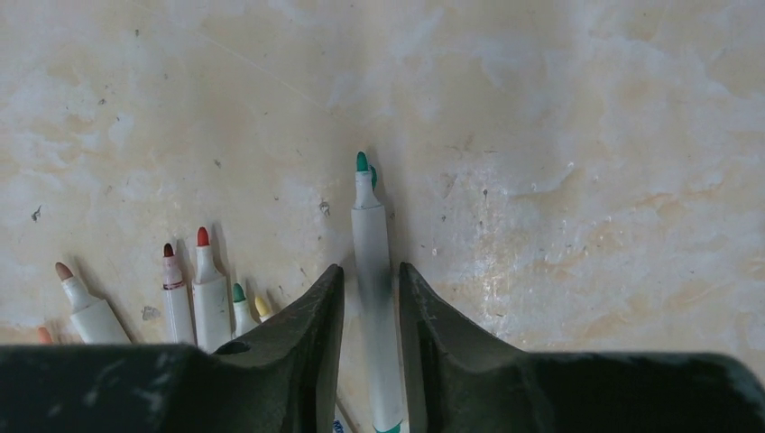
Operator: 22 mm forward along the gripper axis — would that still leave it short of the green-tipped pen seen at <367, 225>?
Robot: no
